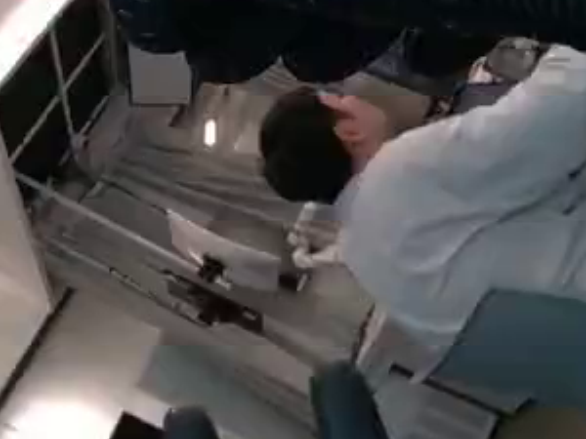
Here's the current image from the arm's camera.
Input: How much distance lies between the surface at 284,387 and the surface at 463,408, point to point?
Output: Best guess: 0.95 metres.
Input: Between the surface at 469,250 and the surface at 75,371, what's closest to the camera?
Output: The surface at 469,250 is the nearer one.
Input: Tell me: the surface at 569,233 or the surface at 463,408, which is nearer the camera?
Output: The surface at 569,233 is closest.
